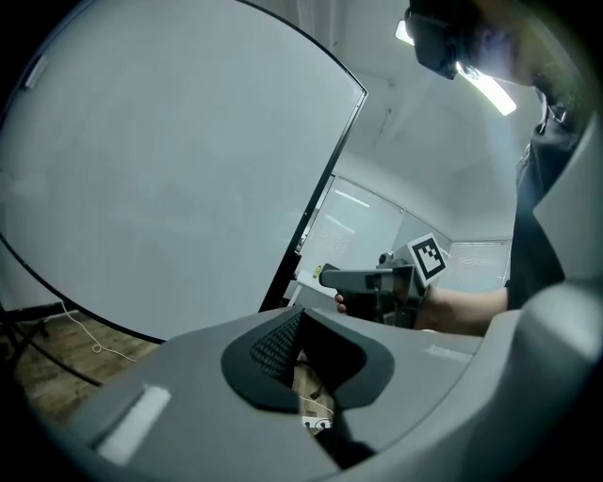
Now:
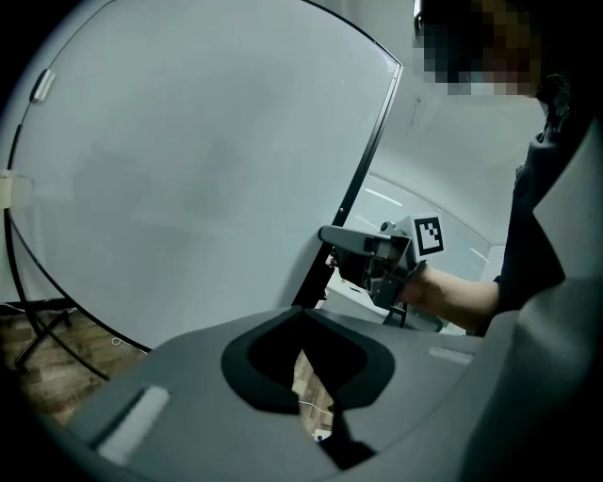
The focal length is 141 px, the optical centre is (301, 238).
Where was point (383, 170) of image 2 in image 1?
[351, 174]
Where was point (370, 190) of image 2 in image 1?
[340, 192]
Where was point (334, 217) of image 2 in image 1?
[300, 221]
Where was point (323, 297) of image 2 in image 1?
[295, 278]
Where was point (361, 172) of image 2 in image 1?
[322, 185]
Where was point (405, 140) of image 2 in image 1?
[374, 147]
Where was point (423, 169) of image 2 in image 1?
[389, 174]
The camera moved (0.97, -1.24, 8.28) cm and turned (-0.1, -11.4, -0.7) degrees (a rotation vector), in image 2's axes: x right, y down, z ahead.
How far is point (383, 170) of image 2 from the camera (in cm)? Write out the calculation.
In image 1: (351, 174)
Lens distortion: too large to triangulate
Depth ≈ 194.4 cm
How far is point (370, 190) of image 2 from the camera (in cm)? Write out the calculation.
In image 1: (340, 192)
Lens distortion: too large to triangulate
Depth ≈ 199.6 cm
